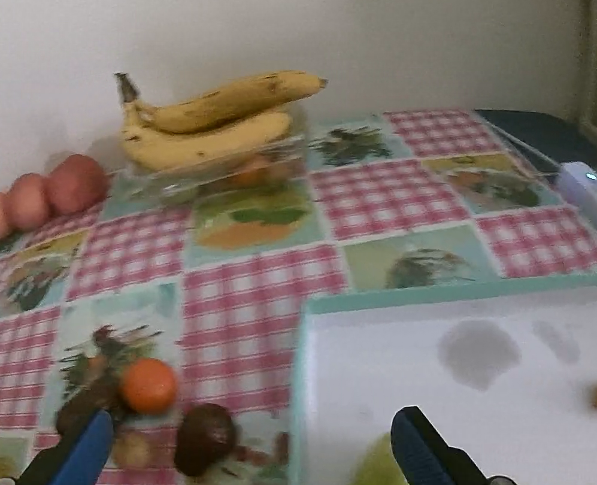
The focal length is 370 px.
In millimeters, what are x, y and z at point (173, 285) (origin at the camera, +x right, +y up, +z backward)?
(-99, -33, -279)

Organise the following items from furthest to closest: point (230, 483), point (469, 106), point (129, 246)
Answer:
point (469, 106)
point (129, 246)
point (230, 483)

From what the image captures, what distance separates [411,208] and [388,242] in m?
0.048

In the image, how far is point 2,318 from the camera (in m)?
0.284

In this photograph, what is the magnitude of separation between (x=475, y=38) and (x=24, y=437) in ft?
2.200

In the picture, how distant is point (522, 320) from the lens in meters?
0.219

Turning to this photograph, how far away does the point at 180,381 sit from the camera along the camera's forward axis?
220mm

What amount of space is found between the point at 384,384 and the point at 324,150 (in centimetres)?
29.0

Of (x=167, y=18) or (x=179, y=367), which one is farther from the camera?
(x=167, y=18)

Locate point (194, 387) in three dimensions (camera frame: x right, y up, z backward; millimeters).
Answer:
(-66, -92, -215)

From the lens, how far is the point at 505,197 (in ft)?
1.009

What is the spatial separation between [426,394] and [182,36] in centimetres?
44.9

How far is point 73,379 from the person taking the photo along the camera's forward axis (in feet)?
0.742

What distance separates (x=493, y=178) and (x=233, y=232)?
268 millimetres

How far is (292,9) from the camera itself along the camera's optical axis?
0.387 m

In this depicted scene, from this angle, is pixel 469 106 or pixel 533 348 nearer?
pixel 533 348

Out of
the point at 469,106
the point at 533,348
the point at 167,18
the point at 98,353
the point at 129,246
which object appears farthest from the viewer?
the point at 469,106

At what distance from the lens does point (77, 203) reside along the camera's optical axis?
15.57 inches

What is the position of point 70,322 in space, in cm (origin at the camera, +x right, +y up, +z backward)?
(-19.6, -6.3, -26.7)

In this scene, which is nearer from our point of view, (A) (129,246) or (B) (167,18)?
(A) (129,246)

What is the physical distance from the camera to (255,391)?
209 millimetres

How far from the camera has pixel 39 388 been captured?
0.221 meters

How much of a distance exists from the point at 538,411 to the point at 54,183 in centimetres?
52.6
